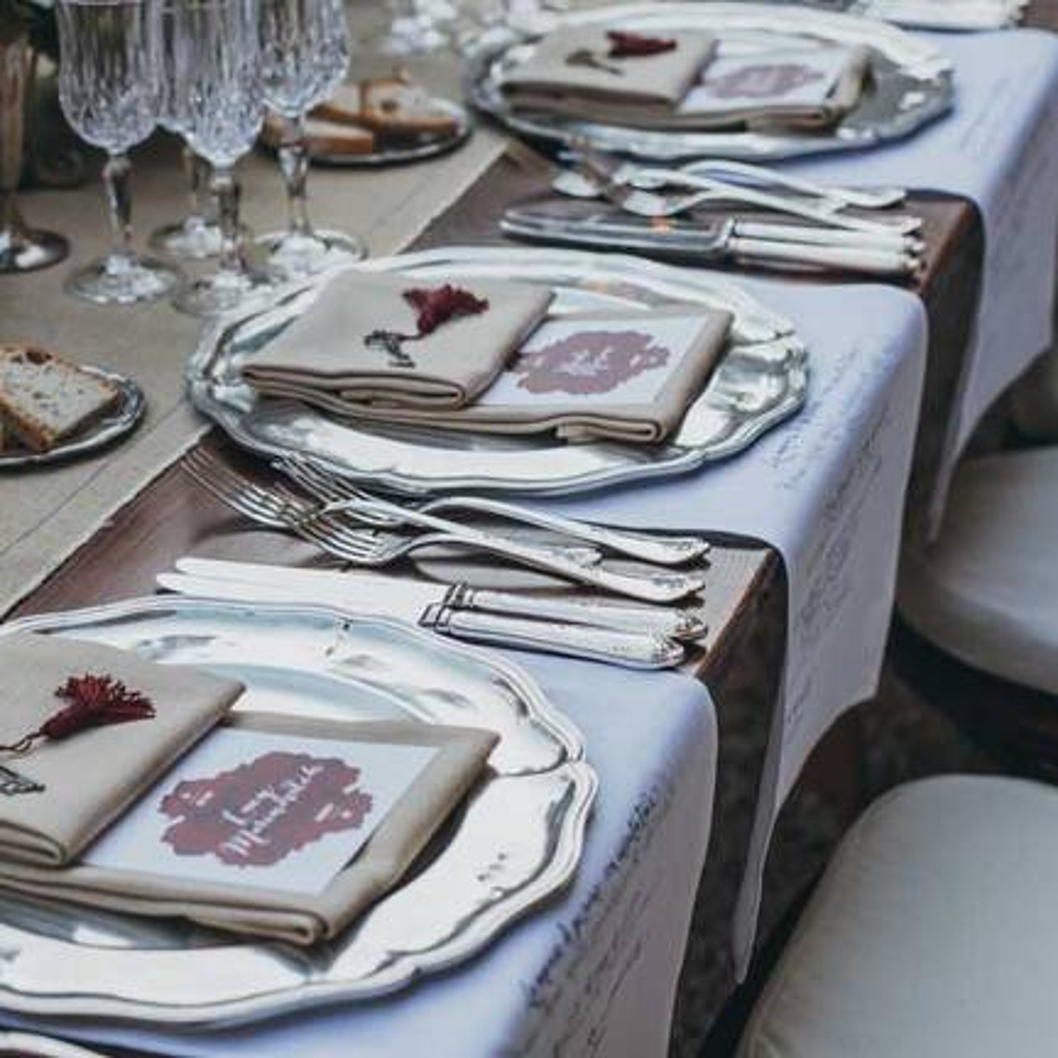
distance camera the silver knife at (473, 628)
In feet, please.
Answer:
About 5.2 ft.
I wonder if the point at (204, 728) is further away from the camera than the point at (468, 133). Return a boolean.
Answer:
False
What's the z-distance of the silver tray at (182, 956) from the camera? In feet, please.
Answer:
About 4.6 ft.
